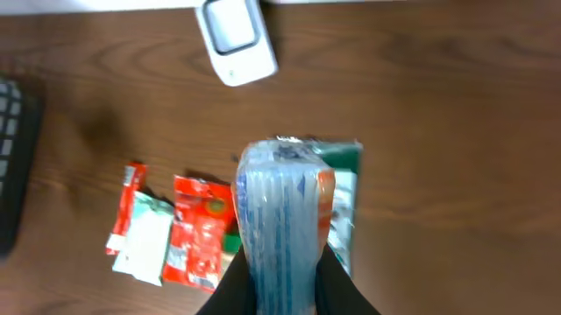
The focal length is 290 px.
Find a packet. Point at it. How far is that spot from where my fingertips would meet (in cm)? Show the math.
Where the fingertips would meet: pixel (277, 260), depth ≈ 9.5 cm
Packet: pixel (135, 169), depth ≈ 48.3 cm
Forward = object depth - fingertip depth = 48.3 - 9.5 = 38.8 cm
Right of the fingertips ≈ -24.3 cm
Down from the fingertips ≈ -1.2 cm
Total distance = sqrt(forward^2 + right^2 + down^2) = sqrt(38.8^2 + (-24.3)^2 + (-1.2)^2) = 45.8 cm
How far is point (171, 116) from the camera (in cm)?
49.4
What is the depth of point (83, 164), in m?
0.512
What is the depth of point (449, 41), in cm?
43.1
